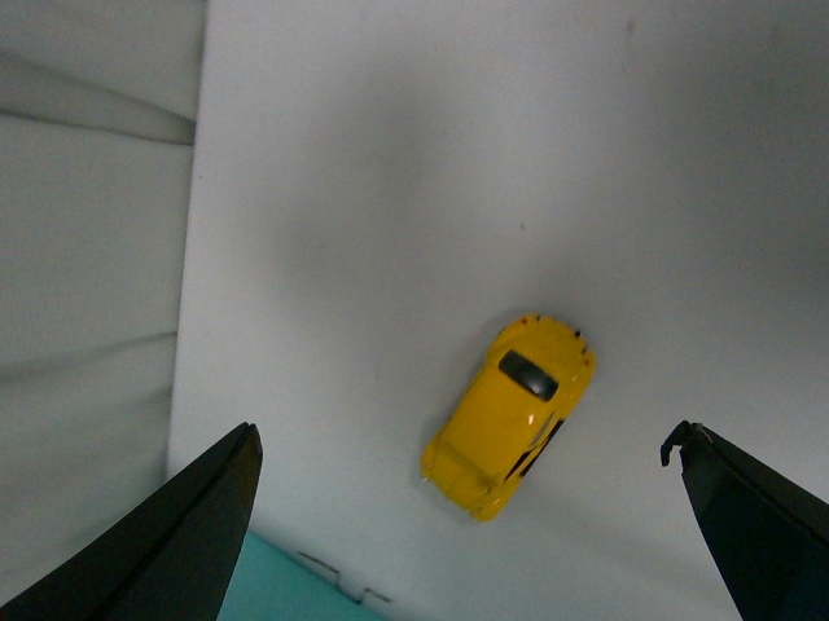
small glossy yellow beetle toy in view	yes
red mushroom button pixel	no red mushroom button in view
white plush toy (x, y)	not visible
